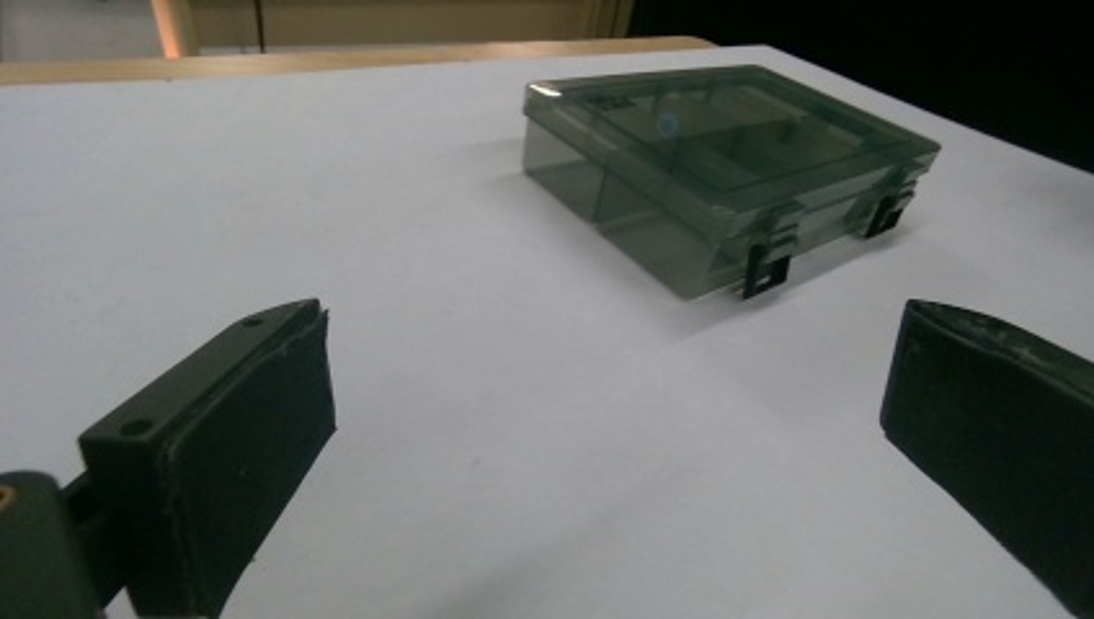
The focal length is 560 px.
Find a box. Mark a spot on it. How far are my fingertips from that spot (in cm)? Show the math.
Where the fingertips would meet: pixel (597, 319), depth ≈ 11.2 cm
Box: pixel (723, 168), depth ≈ 24.8 cm
Ahead = object depth − fingertip depth = 24.8 − 11.2 = 13.6 cm
Right of the fingertips ≈ 6.8 cm
Down from the fingertips ≈ -6.4 cm
Distance = √(ahead² + right² + down²) = √(13.6² + 6.8² + (-6.4)²) = 16.5 cm
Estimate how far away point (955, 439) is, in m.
0.077
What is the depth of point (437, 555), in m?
0.142
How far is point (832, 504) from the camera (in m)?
0.173
